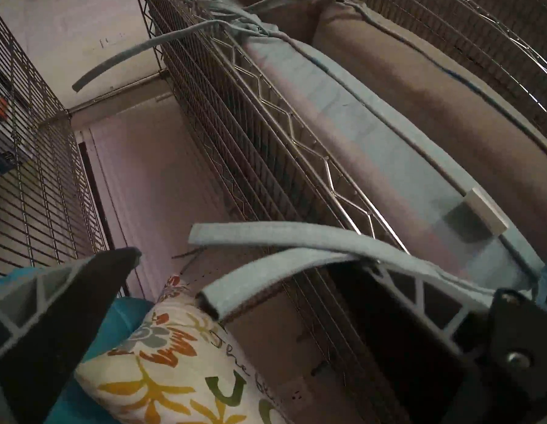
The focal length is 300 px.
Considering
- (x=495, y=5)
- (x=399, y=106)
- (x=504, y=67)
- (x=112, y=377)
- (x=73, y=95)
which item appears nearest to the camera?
(x=112, y=377)

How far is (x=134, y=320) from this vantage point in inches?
14.83

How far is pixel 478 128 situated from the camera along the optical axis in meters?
0.29

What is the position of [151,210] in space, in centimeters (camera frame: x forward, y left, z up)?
(87.2, 36.9, -0.1)

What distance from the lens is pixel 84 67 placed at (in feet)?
3.21

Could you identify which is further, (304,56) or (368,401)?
(368,401)

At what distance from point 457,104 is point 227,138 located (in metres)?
0.40

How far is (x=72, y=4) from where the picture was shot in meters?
1.20

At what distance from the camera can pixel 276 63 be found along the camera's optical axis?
333mm

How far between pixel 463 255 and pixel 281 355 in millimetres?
552

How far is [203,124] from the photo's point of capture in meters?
0.73

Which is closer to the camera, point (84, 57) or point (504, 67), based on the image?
point (504, 67)

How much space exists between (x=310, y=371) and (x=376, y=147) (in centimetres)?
57.1

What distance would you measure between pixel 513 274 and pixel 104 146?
1.12 metres

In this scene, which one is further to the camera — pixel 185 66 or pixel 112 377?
pixel 185 66

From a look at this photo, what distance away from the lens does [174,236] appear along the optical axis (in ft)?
2.75

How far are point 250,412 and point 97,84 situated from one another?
3.718 feet

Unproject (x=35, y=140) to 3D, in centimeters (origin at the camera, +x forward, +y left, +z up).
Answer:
(55.8, 53.4, 15.2)

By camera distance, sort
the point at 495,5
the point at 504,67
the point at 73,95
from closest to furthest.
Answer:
the point at 504,67 → the point at 495,5 → the point at 73,95

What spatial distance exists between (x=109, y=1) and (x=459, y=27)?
5.041ft

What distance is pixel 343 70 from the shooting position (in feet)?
1.12

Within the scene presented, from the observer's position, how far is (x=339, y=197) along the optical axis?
256mm

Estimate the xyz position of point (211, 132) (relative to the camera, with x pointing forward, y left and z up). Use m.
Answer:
(0.691, 0.146, 0.192)
